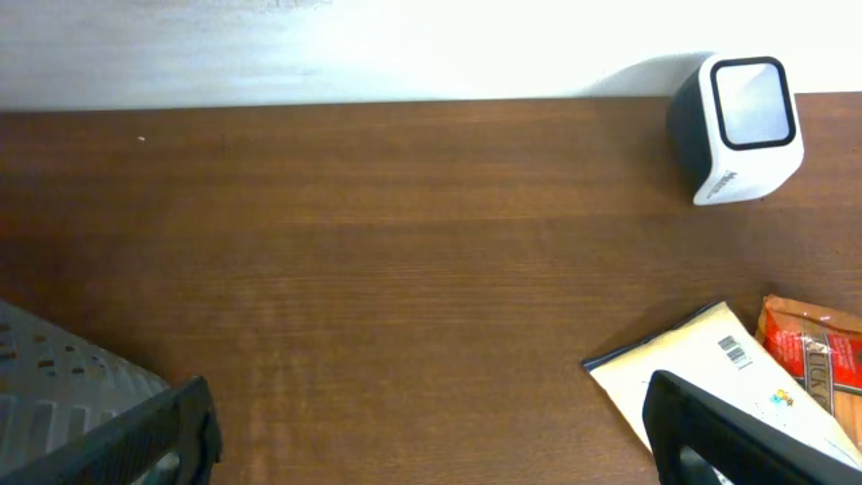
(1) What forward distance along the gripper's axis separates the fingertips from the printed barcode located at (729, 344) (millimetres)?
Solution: 209 millimetres
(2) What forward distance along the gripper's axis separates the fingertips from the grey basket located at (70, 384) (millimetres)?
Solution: 93 millimetres
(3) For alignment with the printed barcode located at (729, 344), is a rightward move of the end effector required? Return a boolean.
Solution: true
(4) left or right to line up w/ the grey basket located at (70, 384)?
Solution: left
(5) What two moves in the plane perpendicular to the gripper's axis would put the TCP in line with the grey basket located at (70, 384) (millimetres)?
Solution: left 182 millimetres, down 87 millimetres
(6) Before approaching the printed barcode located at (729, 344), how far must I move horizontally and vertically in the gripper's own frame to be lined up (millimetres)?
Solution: right 239 millimetres, down 154 millimetres
